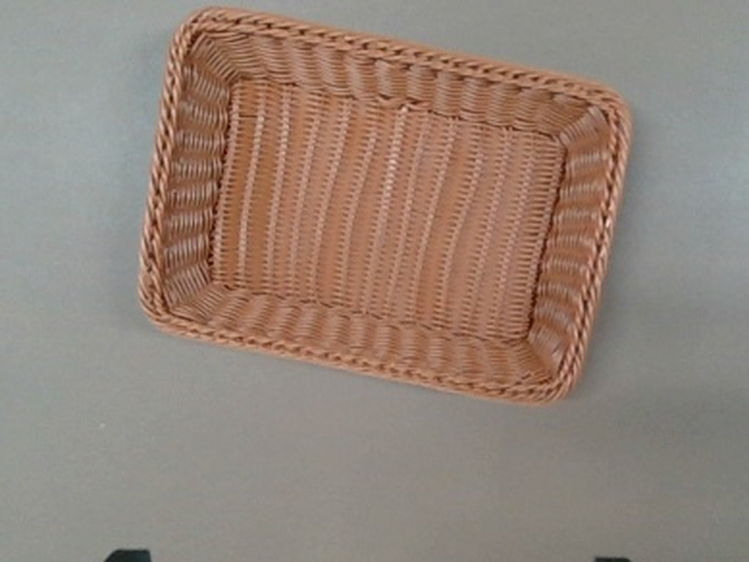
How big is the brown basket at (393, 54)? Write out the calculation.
Real span ~ 34.6 cm
Edge pixels: (152, 160), (607, 253)
Span in the image = sqrt((607 - 152)**2 + (253 - 160)**2) = 464 px
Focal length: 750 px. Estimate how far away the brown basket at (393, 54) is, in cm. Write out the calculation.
Distance = focal length * real span / span in the image = 750 * 34.6 / 464 = 55.9 cm
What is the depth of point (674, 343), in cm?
62.7
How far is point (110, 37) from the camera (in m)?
0.598
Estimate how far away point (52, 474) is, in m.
0.648
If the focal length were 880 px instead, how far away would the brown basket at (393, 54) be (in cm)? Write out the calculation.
Distance = focal length * real span / span in the image = 880 * 34.6 / 464 = 65.6 cm
